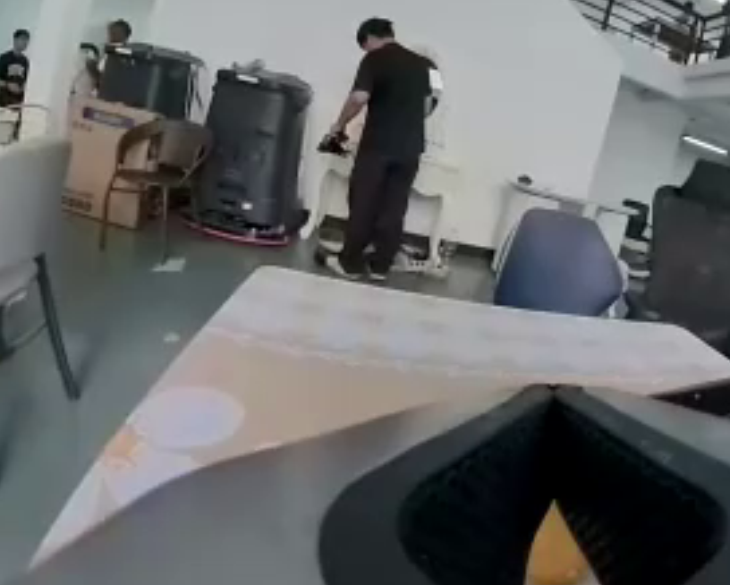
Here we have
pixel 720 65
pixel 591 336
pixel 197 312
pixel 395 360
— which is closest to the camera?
pixel 395 360

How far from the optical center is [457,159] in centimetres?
285.5

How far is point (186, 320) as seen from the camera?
1.73 meters

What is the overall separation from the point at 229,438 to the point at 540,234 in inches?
38.36

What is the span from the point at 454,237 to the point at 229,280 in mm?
1601

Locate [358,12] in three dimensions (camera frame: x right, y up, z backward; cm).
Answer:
(-18.7, 191.4, -252.0)

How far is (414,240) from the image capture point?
2.98 metres

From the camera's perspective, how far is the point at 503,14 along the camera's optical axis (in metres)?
2.42

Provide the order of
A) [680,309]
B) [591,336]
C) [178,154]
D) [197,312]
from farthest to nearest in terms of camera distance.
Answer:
[178,154], [197,312], [680,309], [591,336]

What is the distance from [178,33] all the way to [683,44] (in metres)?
5.63

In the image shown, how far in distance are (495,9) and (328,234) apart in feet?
6.71

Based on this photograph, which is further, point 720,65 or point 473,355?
point 720,65

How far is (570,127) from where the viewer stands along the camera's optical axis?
2.70m

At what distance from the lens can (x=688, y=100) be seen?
3530 millimetres

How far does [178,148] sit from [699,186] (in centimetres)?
255.0

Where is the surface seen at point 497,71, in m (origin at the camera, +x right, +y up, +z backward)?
(0.884, 1.625, -2.586)

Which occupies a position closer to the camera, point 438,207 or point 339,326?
point 339,326

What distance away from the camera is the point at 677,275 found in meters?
1.12

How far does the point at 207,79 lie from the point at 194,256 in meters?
1.33

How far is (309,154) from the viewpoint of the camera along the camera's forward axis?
288.4 cm

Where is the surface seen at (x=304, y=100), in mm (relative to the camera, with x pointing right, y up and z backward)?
(-430, 1141, -2439)

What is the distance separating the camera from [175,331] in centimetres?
165.2

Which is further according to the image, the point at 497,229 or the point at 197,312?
the point at 497,229
